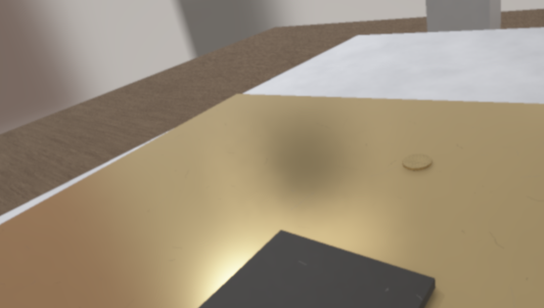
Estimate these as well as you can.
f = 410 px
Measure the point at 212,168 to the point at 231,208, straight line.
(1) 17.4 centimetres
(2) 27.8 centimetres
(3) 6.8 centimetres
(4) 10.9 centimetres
(3) 6.8 centimetres
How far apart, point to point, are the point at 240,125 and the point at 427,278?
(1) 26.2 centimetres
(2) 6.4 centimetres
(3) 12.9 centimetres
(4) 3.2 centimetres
(1) 26.2 centimetres
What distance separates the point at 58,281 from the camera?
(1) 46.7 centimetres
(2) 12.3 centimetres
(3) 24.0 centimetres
(3) 24.0 centimetres
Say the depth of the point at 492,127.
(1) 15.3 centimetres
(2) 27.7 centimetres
(2) 27.7 centimetres
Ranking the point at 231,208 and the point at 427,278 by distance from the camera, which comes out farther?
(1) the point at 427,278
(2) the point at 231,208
(2) the point at 231,208
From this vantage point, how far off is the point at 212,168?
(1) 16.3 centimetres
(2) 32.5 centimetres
(2) 32.5 centimetres
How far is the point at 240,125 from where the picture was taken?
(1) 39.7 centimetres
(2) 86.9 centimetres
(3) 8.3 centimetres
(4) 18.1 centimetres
(1) 39.7 centimetres
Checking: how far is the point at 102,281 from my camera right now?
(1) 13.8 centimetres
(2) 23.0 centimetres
(2) 23.0 centimetres
